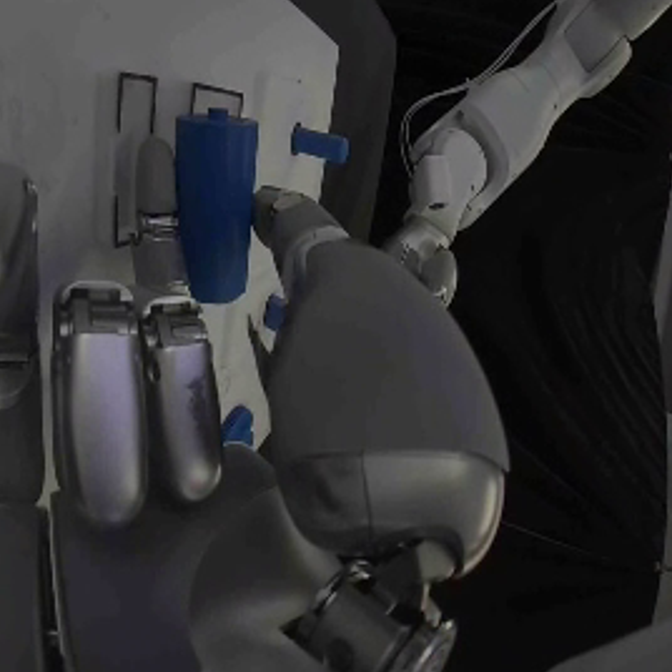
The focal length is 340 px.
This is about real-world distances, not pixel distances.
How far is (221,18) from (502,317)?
95.6 cm

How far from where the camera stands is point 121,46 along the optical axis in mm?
88

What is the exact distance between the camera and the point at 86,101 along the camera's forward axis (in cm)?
8.3

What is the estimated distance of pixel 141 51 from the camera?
0.321 ft

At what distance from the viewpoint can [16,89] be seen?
57 mm

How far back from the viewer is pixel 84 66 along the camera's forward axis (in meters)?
0.077

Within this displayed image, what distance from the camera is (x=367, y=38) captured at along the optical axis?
39.0 cm

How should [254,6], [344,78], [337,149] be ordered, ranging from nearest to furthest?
[254,6] → [337,149] → [344,78]

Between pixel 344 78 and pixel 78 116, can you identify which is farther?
pixel 344 78

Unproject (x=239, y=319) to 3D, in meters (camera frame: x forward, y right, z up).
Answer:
(0.250, -0.072, 0.009)

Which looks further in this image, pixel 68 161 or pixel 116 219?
pixel 116 219

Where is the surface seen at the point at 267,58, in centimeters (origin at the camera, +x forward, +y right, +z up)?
(18.4, -3.7, 14.2)

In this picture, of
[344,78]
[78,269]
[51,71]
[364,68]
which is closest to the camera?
[51,71]

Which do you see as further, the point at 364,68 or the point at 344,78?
the point at 364,68

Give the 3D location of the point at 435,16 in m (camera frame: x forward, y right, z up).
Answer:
(1.090, 0.466, 0.948)

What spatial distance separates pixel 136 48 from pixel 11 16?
0.179 feet

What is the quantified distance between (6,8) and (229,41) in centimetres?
12.1

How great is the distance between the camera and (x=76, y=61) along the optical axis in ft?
0.240

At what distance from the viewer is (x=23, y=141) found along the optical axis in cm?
6.6

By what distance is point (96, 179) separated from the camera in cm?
9.9

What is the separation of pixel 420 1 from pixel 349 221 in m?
1.125

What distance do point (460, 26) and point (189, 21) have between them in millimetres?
1390

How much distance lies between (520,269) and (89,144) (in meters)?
1.038
